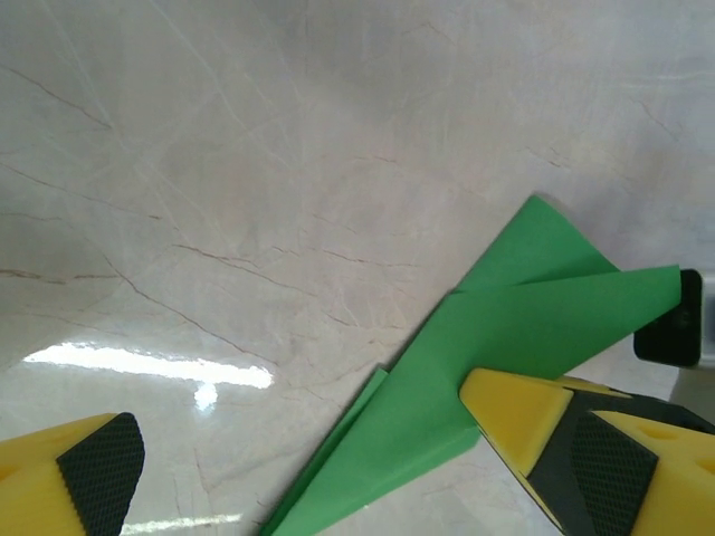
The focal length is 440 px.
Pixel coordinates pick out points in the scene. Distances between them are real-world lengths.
direct distance point (641,72)–point (597,74) - 35 mm.
direct distance point (517,309)–point (658,20) - 142 mm.
direct distance point (398,414)–point (419,506) - 88 mm.
point (398,414) depth estimate - 184 mm.
point (597,74) distance from lens - 182 mm.
farther from lens, point (419,506) or point (517,309) - Point (419,506).
